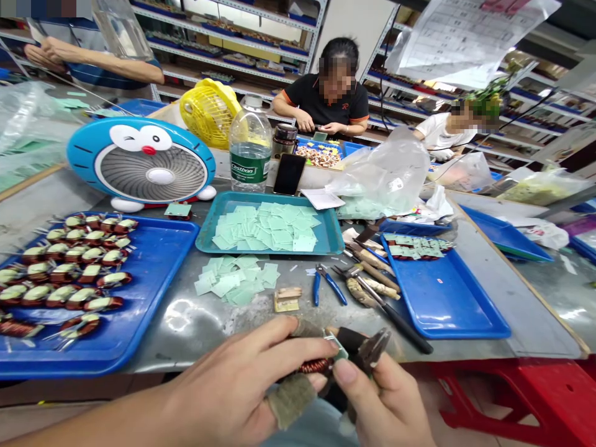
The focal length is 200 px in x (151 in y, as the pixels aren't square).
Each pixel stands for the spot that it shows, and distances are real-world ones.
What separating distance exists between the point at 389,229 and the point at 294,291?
1.315 ft

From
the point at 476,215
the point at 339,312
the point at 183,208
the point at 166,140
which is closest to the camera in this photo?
the point at 166,140

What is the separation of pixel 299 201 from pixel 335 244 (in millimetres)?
215

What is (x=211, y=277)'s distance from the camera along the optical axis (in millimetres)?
401

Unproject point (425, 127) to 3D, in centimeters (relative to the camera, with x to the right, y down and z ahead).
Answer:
(79.4, -79.1, 117.9)

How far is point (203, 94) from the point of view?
0.545m

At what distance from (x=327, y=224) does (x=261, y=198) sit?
21.8cm

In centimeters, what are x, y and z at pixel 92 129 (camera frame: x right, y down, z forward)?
(-32.9, -20.0, 32.2)

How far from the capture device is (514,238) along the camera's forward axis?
0.755m

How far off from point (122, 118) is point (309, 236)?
1.516 feet

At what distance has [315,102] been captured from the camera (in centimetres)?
105.5

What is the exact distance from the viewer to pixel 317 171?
63.0 cm

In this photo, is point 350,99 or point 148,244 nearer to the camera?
point 148,244

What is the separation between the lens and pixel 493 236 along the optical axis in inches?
29.90

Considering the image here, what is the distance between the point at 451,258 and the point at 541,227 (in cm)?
57.2

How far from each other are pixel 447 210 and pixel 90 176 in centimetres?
89.8

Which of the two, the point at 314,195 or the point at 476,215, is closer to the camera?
the point at 314,195

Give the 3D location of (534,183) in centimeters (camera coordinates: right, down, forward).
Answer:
(97.9, -22.2, 77.9)

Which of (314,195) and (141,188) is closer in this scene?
(141,188)

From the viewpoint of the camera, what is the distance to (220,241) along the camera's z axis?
0.465 meters

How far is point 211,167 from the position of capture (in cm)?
47.0

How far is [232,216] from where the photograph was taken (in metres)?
0.516

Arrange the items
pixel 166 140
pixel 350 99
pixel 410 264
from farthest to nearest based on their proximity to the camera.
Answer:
pixel 350 99 > pixel 410 264 > pixel 166 140
